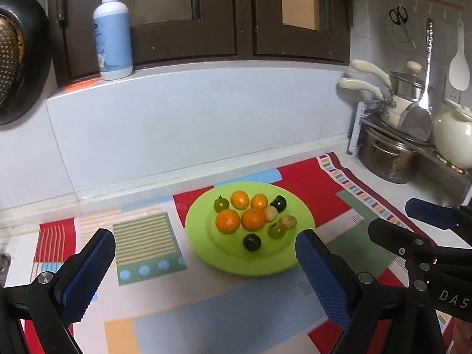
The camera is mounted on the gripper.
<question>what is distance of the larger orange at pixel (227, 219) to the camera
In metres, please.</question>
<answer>The range from the camera to the larger orange at pixel (227, 219) is 0.35 m.</answer>
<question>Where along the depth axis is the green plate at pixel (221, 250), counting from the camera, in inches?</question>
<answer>The distance between the lens and the green plate at pixel (221, 250) is 13 in.</answer>
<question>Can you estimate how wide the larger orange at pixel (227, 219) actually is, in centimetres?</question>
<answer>From the image, the width of the larger orange at pixel (227, 219) is estimated at 4 cm.</answer>
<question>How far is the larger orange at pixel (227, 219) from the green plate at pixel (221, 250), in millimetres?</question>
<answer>The larger orange at pixel (227, 219) and the green plate at pixel (221, 250) sit about 51 mm from each other.</answer>
